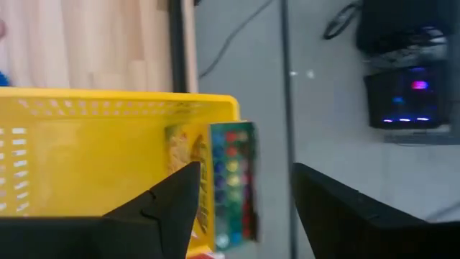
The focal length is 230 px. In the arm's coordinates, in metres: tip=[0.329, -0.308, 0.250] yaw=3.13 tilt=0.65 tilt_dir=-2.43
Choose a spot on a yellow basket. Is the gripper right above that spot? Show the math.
Yellow basket: at (83, 159)
Spot straight below the gripper: (227, 166)
Offset right in the picture ≈ -0.071 m
Offset up in the picture ≈ 0.000 m
Picture right, in the arm's axes = (cos(yaw), sin(yaw)) = (cos(3.13), sin(3.13)) = (-1.000, 0.012)
Picture up, in the arm's axes = (-sin(yaw), cos(yaw)) = (-0.012, -1.000)
Move = offset right × picture right + offset up × picture up = -0.071 × (-1.000, 0.012) + 0.000 × (-0.012, -1.000) = (0.071, -0.001) m
Goal = tip + move = (0.329, -0.308) + (0.071, -0.001) = (0.400, -0.309) m
Length of the move = √(0.071² + (-0.001)²) = 0.071 m
Lined up (within 0.02 m)? 0.071 ≥ 0.02, so no
